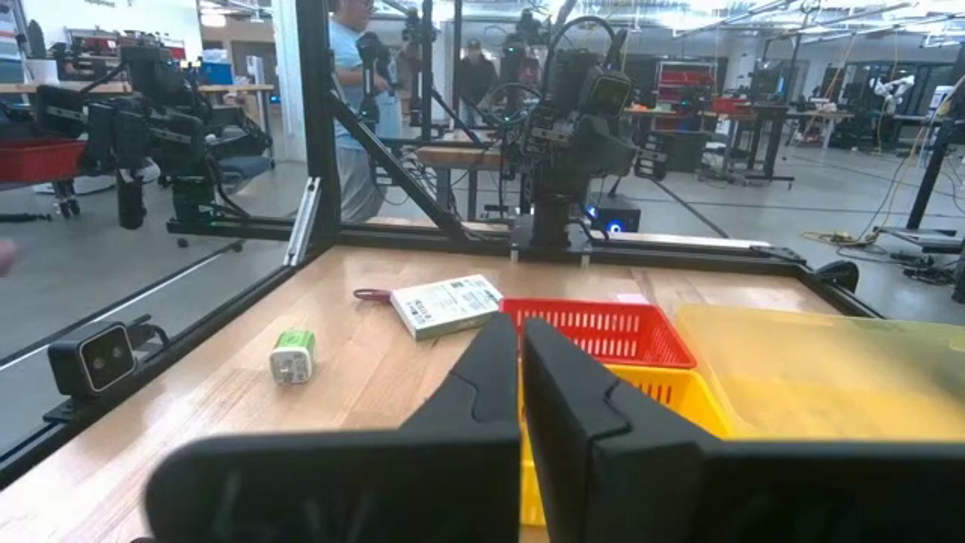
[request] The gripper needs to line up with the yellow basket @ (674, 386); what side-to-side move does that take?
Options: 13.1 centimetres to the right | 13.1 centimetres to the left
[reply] 13.1 centimetres to the right
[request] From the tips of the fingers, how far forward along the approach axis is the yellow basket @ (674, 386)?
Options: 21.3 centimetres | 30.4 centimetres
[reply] 21.3 centimetres
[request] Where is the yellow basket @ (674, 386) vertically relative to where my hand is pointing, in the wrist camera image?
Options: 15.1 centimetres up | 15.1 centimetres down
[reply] 15.1 centimetres down
